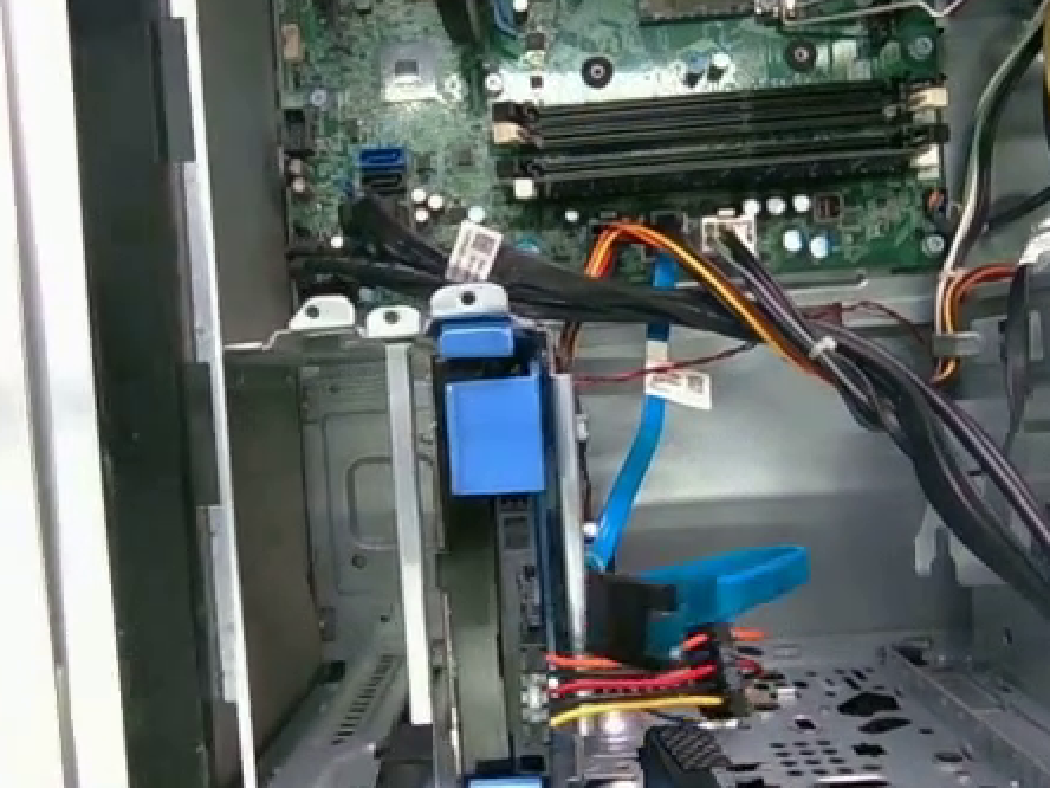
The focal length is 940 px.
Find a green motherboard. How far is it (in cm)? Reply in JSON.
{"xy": [627, 53], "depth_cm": 35.2}
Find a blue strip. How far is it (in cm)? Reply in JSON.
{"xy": [649, 431], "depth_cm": 30.2}
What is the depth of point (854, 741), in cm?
29.1
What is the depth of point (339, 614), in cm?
37.4
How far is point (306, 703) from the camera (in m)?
0.33
